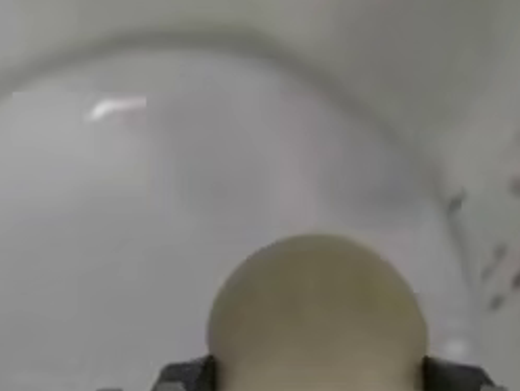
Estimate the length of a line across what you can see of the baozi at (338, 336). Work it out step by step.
Real size ≈ 7.5 cm
Edges: (207, 336), (427, 336)
Size in the image = 427 - 207 = 220 px
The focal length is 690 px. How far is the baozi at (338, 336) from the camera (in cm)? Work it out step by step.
Distance = focal length * real size / size in the image = 690 * 7.5 / 220 = 23.5 cm
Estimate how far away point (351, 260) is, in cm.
23.6
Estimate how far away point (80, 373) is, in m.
0.357
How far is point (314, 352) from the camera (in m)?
0.227
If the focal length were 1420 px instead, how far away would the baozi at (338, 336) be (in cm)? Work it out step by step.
Distance = focal length * real size / size in the image = 1420 * 7.5 / 220 = 48.4 cm
